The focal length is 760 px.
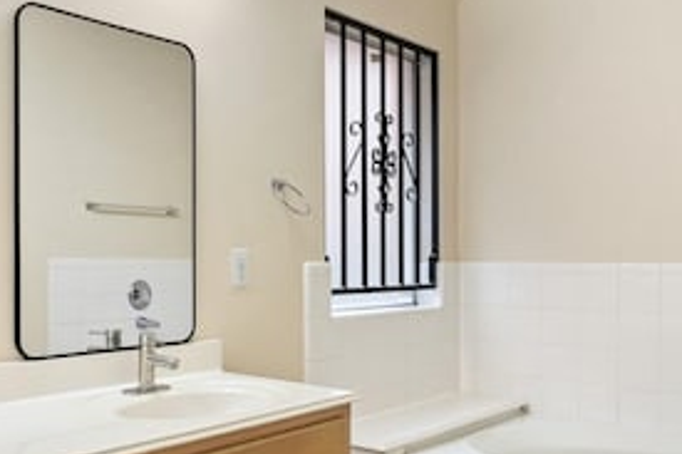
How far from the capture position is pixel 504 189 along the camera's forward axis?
364 centimetres

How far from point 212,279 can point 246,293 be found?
17 cm

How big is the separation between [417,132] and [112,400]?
214 centimetres

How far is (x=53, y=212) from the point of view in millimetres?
1922

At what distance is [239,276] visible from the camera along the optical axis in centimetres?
250

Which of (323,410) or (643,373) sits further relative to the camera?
(643,373)

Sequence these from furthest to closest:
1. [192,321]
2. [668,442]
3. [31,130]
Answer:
[668,442] > [192,321] > [31,130]

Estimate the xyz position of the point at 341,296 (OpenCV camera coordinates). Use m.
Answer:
(-0.01, 0.29, 3.17)

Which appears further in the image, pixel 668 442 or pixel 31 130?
pixel 668 442

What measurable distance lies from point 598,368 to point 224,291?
5.77 feet

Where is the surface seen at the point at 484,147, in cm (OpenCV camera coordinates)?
(64, -37, 369)

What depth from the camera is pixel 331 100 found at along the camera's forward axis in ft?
10.4

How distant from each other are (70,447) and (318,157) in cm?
169

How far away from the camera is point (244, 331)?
2516 mm

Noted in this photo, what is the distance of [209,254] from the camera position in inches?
94.5

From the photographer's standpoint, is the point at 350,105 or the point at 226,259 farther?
the point at 350,105

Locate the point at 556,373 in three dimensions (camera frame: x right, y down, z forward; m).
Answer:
(0.91, 0.64, 3.48)

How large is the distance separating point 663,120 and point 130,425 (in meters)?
2.53

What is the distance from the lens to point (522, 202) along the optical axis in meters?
3.59

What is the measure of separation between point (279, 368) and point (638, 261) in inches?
62.7

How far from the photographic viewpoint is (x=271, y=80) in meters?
2.66

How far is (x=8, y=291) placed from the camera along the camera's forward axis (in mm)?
1808

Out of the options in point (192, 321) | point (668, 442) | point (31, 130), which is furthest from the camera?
point (668, 442)
